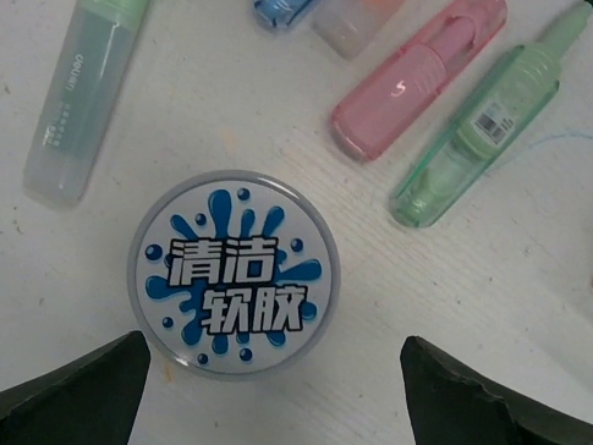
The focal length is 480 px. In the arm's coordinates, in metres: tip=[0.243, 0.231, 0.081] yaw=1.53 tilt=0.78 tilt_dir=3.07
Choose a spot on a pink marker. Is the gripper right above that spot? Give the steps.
Pink marker: pixel (386, 103)
Going straight down, the gripper lands at: (273, 347)
Error right in the picture ≈ 0.044 m
Error up in the picture ≈ 0.089 m
Picture right, in the arm's axes = (cos(yaw), sin(yaw)) = (cos(1.53), sin(1.53)) = (0.041, 0.999)
Picture up, in the arm's axes = (-sin(yaw), cos(yaw)) = (-0.999, 0.041)
Move = error right × picture right + error up × picture up = 0.044 × (0.041, 0.999) + 0.089 × (-0.999, 0.041) = (-0.087, 0.048) m
New position = tip + move = (0.243, 0.231) + (-0.087, 0.048) = (0.156, 0.279) m
Length of the move = √((-0.087)² + 0.048²) = 0.099 m
Lined up (within 0.02 m)? 0.099 ≥ 0.02, so no
